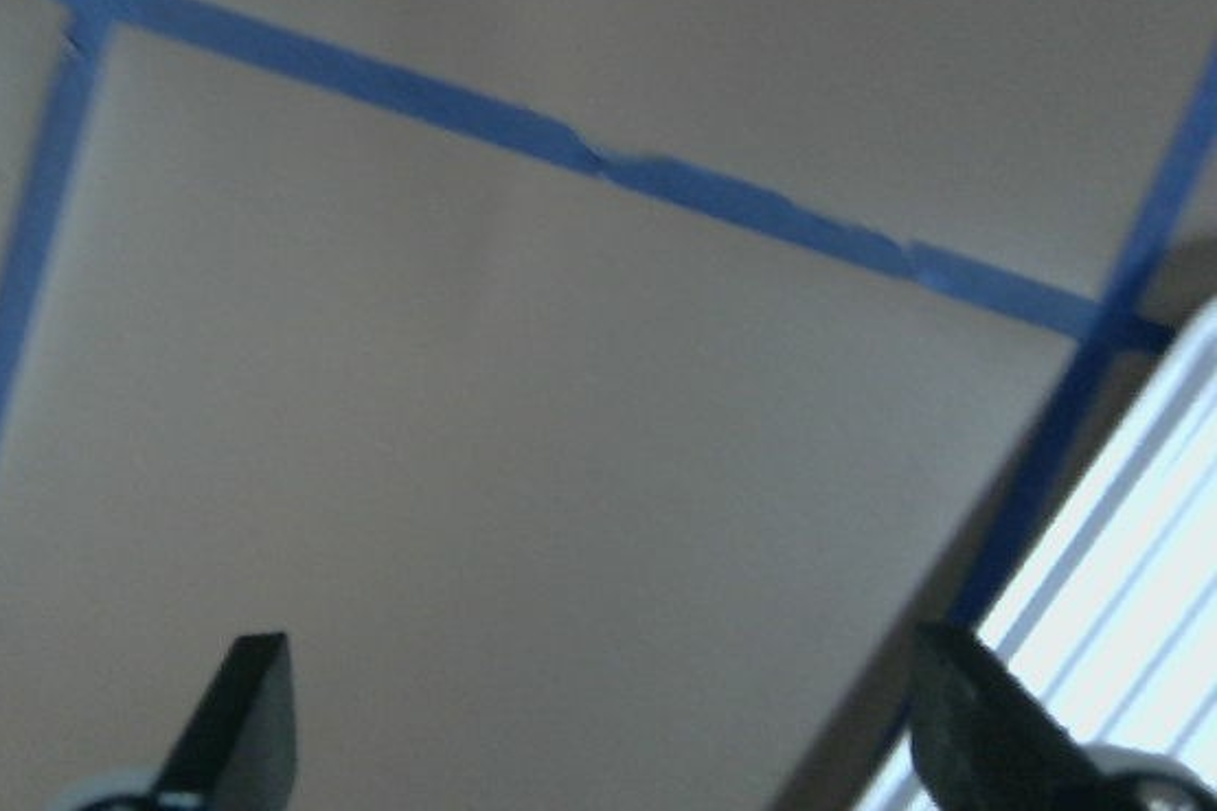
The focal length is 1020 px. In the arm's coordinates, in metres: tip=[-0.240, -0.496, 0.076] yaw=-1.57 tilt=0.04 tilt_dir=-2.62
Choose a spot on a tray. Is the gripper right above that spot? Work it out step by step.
Tray: pixel (1128, 603)
Spot straight below the gripper: (563, 480)
Offset right in the image ≈ 0.137 m
Offset up in the image ≈ -0.036 m
Image right, in the arm's axes = (cos(yaw), sin(yaw)) = (cos(-1.57), sin(-1.57)) = (0.001, -1.000)
Image up, in the arm's axes = (-sin(yaw), cos(yaw)) = (1.000, 0.001)
Move = offset right × image right + offset up × image up = 0.137 × (0.001, -1.000) + (-0.036) × (1.000, 0.001) = (-0.036, -0.137) m
Target = tip + move = (-0.240, -0.496) + (-0.036, -0.137) = (-0.276, -0.633) m
Distance to move = √((-0.036)² + (-0.137)²) = 0.142 m
Lined up (within 0.02 m)? 0.142 ≥ 0.02, so no
